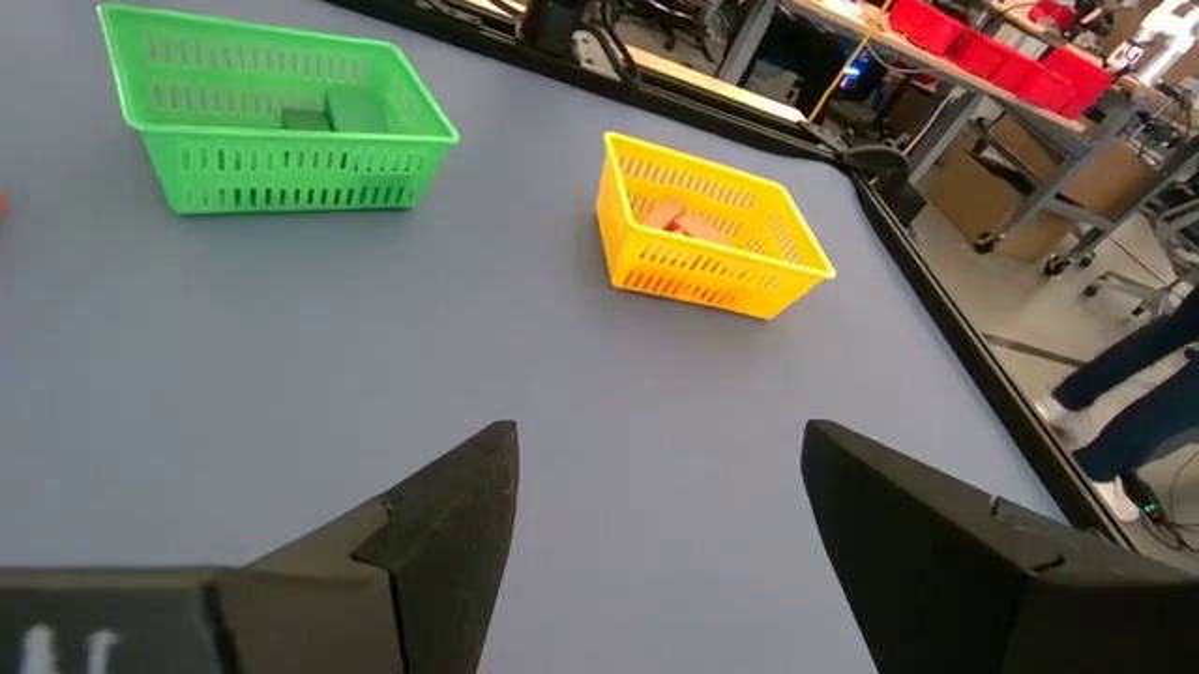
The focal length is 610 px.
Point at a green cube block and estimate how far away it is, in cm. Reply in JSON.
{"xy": [351, 105], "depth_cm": 36.7}
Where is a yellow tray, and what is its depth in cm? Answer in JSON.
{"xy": [746, 278], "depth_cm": 38.5}
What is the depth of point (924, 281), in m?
0.557
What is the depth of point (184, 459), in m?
0.220
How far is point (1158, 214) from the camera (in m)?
3.273
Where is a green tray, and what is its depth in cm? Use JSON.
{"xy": [214, 73], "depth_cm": 34.6}
